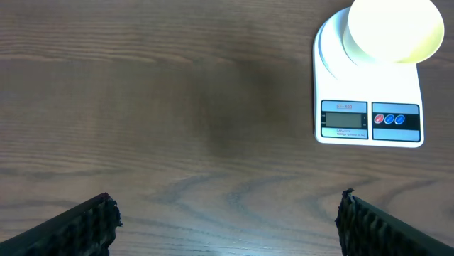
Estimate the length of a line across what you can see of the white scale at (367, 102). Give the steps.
Physical size ≈ 15.2 cm
Edge pixels: (314, 78), (417, 76)
Size in the image = √((417 − 314)² + (78 − 76)²) = 103 px
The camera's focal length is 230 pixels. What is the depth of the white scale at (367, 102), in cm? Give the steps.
Distance from the camera = focal length × physical size ÷ size in the image = 230 × 15.2 ÷ 103 = 33.9 cm
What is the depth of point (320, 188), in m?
0.326
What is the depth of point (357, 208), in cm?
8.3
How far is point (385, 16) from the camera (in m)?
0.329
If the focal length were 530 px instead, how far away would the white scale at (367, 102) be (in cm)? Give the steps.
Distance from the camera = focal length × physical size ÷ size in the image = 530 × 15.2 ÷ 103 = 78.2 cm
